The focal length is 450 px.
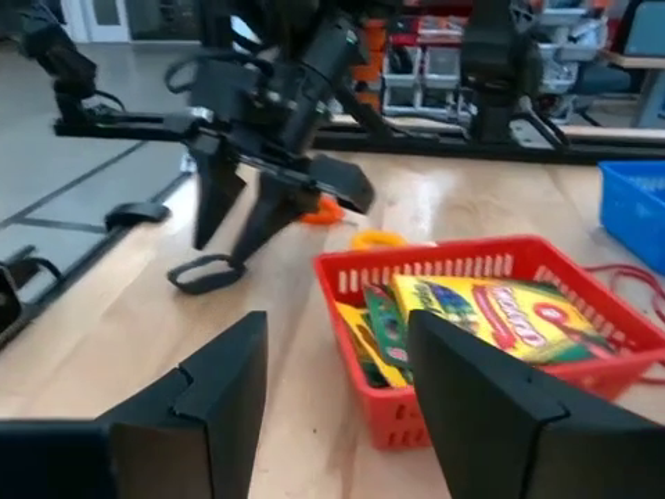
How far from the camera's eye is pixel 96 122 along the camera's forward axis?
2.133 feet

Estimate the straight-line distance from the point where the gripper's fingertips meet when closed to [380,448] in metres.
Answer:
0.139

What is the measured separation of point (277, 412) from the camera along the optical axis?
0.791 ft

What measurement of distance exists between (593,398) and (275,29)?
0.999 feet

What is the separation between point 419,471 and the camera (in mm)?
216

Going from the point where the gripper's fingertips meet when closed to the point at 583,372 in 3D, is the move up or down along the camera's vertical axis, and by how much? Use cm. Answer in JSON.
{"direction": "down", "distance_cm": 3.4}

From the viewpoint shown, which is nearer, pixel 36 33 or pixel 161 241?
pixel 161 241

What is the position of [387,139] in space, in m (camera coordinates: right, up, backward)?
(0.071, 0.146, -0.603)

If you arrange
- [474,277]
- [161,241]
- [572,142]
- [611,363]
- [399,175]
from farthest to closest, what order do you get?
[572,142]
[399,175]
[161,241]
[474,277]
[611,363]

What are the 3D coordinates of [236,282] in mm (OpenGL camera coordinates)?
(-76, -25, -345)

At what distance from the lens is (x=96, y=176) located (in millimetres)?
2576

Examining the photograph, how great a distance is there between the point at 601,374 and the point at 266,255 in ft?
0.826

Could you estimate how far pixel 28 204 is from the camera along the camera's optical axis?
2210 millimetres

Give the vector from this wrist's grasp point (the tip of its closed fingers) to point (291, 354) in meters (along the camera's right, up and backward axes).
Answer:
(-0.027, -0.047, -0.171)

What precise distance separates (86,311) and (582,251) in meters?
0.404

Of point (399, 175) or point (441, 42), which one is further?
point (441, 42)

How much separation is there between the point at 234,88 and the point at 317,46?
0.084 metres

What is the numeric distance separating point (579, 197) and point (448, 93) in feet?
5.688

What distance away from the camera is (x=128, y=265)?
361 mm

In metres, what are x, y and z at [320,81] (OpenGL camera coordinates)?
(-0.009, 0.122, -0.326)

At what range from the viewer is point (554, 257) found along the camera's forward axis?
0.935ft

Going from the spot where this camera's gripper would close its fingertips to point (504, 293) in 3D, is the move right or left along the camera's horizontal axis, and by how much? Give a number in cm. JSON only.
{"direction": "right", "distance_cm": 9.6}

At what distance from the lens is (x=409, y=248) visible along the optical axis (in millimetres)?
286

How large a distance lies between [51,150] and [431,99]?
253.8 centimetres

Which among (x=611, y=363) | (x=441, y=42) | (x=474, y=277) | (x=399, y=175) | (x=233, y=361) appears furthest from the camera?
(x=441, y=42)

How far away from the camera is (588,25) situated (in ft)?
5.981

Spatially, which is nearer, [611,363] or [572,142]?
[611,363]
